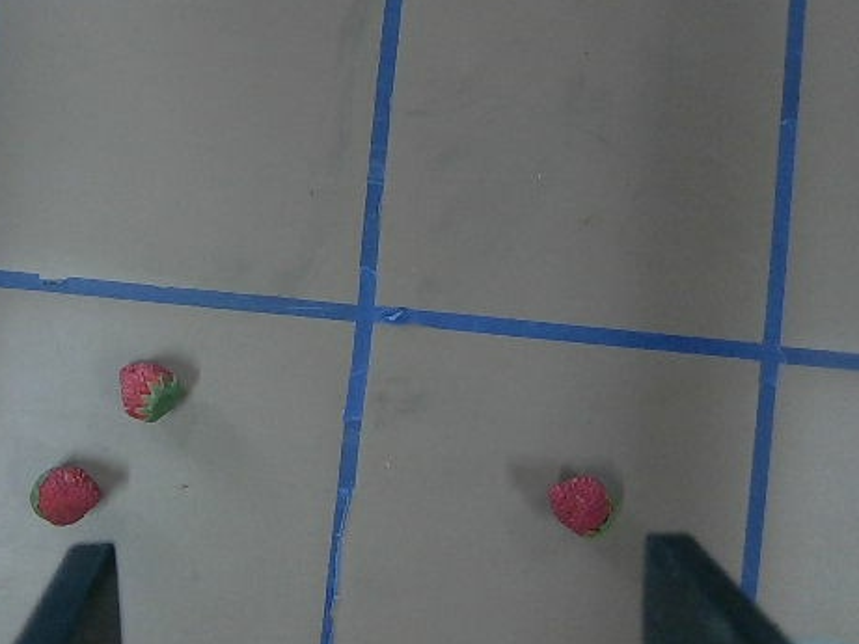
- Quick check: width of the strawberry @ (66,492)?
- I'd put it at 3.2cm.
